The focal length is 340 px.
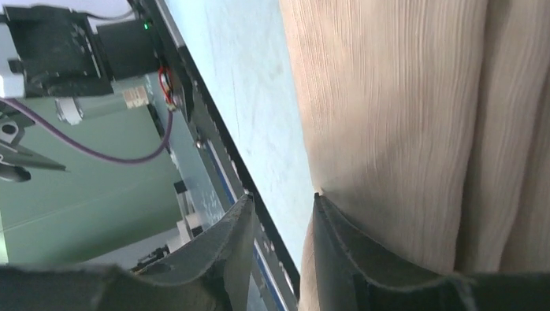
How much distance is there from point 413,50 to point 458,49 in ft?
0.04

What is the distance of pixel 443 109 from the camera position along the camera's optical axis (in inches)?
3.04

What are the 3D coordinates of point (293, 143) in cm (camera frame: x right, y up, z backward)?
(0.9, 0.6, -16.8)

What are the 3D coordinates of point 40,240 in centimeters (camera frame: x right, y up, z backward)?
(-110.6, -40.2, -162.5)

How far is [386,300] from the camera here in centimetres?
4.4

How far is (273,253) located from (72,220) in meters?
1.67

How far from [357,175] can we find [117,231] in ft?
6.46

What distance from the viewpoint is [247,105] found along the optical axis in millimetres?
214

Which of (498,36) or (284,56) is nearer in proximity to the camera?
(498,36)

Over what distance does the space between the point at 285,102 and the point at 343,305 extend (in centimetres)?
10.6

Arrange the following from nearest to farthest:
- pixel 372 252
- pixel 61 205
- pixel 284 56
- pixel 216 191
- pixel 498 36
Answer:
pixel 498 36
pixel 372 252
pixel 284 56
pixel 216 191
pixel 61 205

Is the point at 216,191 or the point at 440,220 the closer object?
the point at 440,220

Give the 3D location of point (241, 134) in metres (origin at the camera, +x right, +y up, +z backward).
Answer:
(-0.024, 0.015, -0.248)

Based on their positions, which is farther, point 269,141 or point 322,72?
point 269,141

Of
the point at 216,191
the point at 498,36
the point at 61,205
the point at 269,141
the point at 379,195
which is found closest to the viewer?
the point at 498,36

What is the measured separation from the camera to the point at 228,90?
24.3cm

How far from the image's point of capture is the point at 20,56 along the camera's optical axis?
1.046 feet

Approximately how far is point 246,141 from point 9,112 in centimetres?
82.5

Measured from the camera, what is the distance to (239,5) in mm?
175

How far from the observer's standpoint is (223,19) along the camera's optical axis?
0.666 feet

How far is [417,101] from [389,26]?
0.02 metres

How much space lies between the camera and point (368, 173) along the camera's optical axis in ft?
0.37

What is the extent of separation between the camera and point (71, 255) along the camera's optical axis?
5.939 ft
